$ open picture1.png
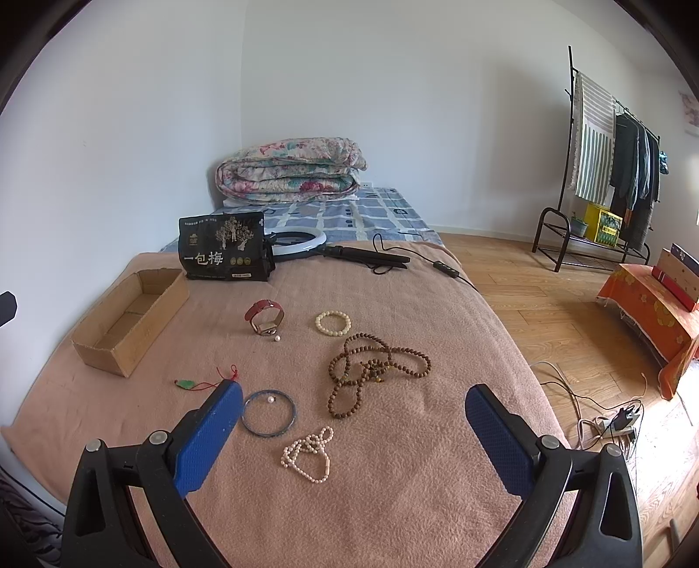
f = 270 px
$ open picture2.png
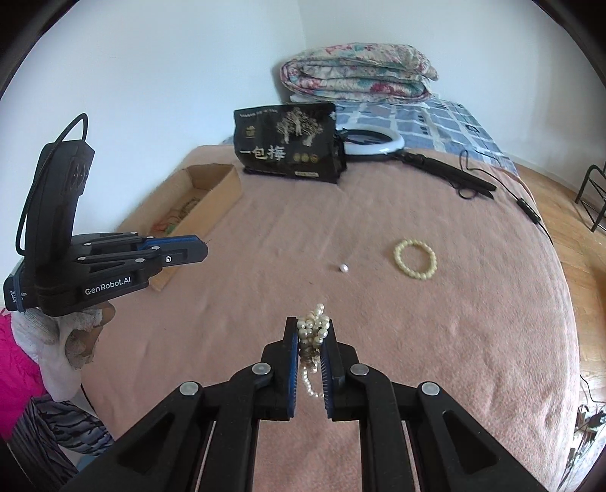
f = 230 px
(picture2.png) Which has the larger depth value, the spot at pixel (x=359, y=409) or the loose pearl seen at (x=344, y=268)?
the loose pearl seen at (x=344, y=268)
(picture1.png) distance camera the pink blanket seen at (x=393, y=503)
21.2 cm
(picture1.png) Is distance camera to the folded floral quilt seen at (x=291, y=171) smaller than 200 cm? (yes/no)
yes
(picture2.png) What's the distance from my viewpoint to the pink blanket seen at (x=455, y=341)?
20.4 cm
